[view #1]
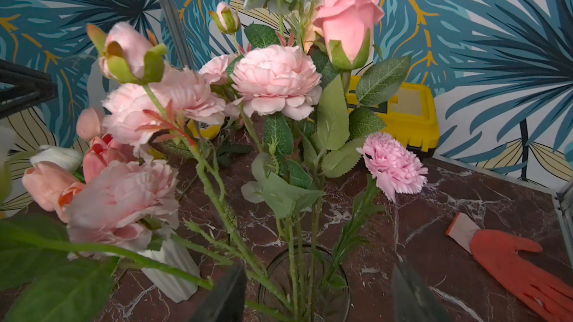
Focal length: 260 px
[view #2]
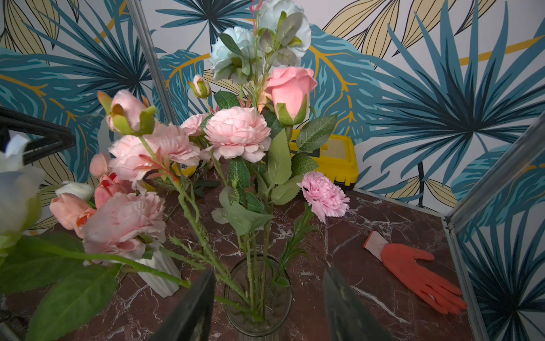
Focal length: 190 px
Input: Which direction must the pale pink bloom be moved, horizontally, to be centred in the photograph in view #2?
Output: right
